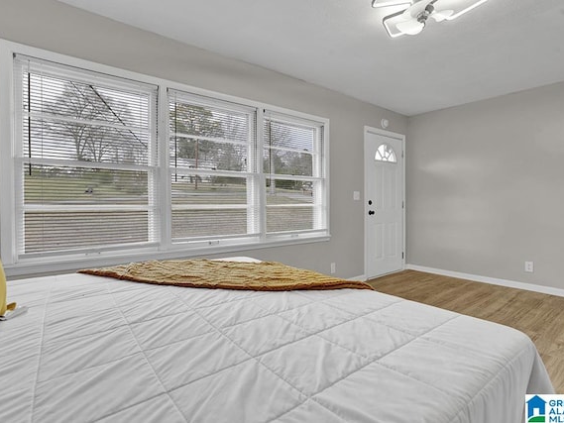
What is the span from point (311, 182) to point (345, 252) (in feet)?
3.38

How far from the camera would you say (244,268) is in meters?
1.85

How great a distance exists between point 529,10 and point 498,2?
29cm

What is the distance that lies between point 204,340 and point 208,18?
7.73 feet

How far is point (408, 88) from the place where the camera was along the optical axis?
12.3 ft

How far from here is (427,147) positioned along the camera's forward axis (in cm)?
474

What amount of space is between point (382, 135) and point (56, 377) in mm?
4550

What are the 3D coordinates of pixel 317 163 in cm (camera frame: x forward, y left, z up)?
(377, -44, 58)

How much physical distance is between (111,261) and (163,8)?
1.90 metres

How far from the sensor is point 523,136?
3789 mm

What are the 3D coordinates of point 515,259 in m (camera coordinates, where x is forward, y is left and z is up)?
(3.89, -2.96, -0.60)

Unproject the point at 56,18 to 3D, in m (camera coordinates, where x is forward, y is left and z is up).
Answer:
(2.14, 1.57, 1.34)

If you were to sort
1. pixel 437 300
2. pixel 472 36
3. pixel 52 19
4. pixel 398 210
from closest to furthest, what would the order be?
pixel 52 19, pixel 472 36, pixel 437 300, pixel 398 210

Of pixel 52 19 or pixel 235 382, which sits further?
pixel 52 19

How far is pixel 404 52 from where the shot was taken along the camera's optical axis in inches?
112

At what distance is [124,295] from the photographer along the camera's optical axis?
137 cm

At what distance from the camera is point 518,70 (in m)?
3.21

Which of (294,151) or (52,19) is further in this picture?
(294,151)

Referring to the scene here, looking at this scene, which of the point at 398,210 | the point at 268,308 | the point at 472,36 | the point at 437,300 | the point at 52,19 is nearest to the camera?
the point at 268,308

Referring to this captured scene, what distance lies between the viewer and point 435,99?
4.15 meters

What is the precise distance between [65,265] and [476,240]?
4685 mm

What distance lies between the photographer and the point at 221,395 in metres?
0.66
